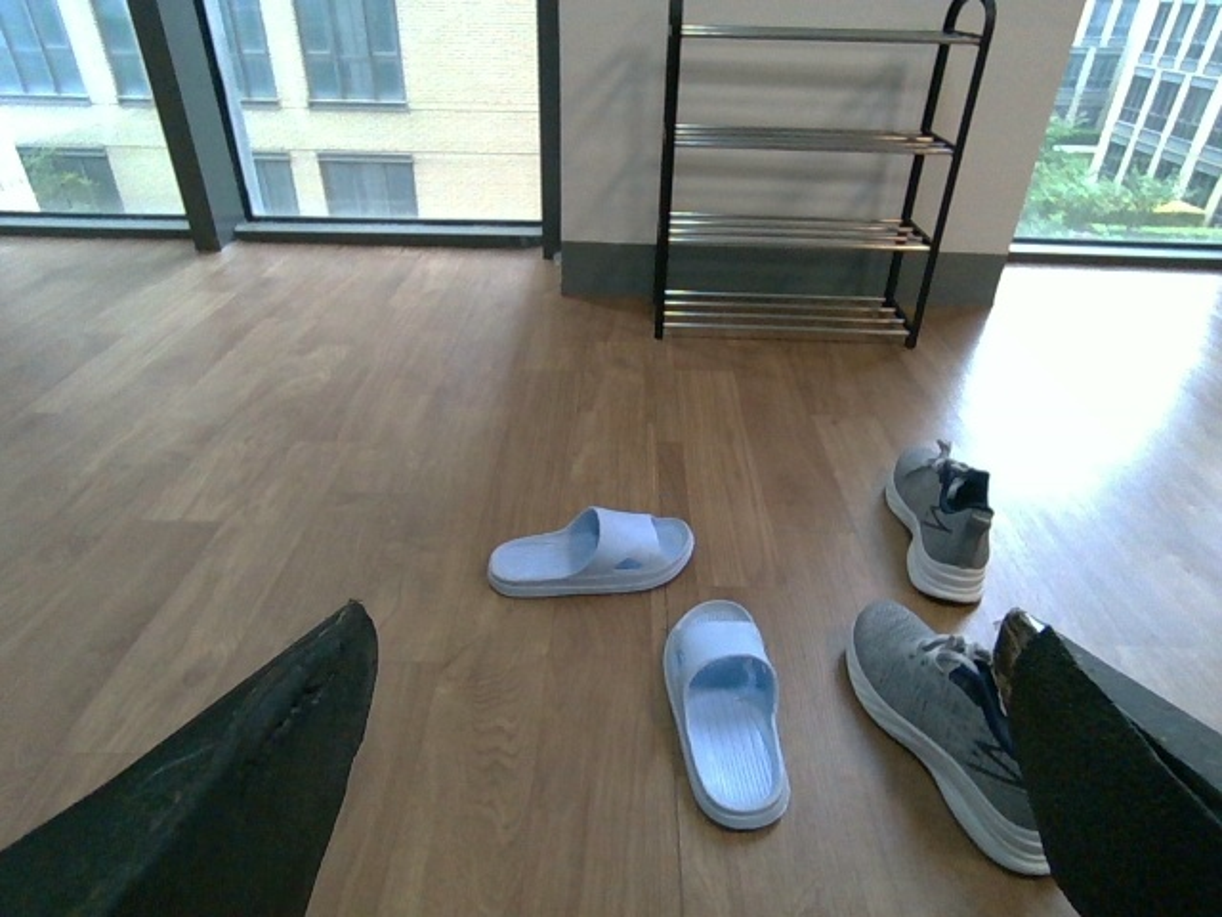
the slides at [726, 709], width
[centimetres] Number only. 9.0
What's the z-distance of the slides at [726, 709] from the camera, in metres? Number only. 0.669
